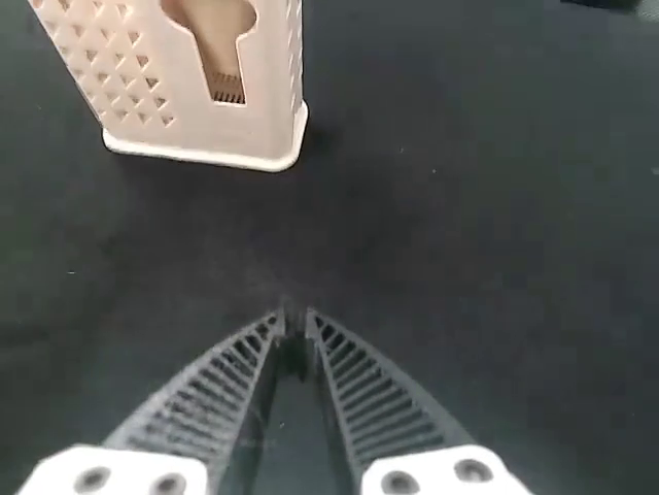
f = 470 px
<question>So how far away from us is the spot at pixel x=521, y=324 in this picture?</question>
<answer>10.2 inches.</answer>
<question>How distant is the spot at pixel x=369, y=209 from the spot at pixel x=655, y=272?</question>
<answer>6.7 inches.</answer>
<question>How far away from the viewer does the spot at pixel x=499, y=449 sit?</question>
<answer>9.1 inches.</answer>
